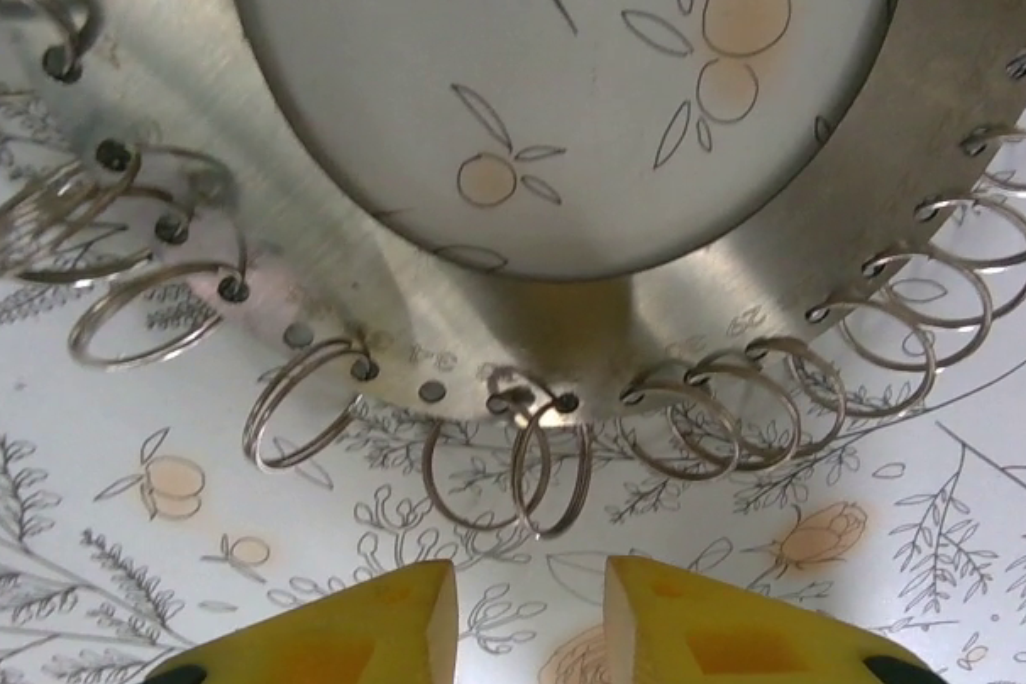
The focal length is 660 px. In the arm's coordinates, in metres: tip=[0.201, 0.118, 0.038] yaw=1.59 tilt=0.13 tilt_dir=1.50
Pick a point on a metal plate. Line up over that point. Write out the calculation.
Metal plate: at (446, 322)
Going straight down, the gripper lands at: (510, 469)
Offset right in the picture ~ -0.009 m
Offset up in the picture ~ 0.029 m
Picture right, in the arm's axes = (cos(yaw), sin(yaw)) = (cos(1.59), sin(1.59)) = (-0.019, 1.000)
Picture up, in the arm's axes = (-sin(yaw), cos(yaw)) = (-1.000, -0.019)
Move = offset right * picture right + offset up * picture up = -0.009 * (-0.019, 1.000) + 0.029 * (-1.000, -0.019) = (-0.029, -0.010) m
Goal = tip + move = (0.201, 0.118) + (-0.029, -0.010) = (0.172, 0.108) m
Distance to move = sqrt((-0.029)**2 + (-0.010)**2) = 0.031 m
Lined up before moving (within 0.02 m)? 0.031 >= 0.02, so no
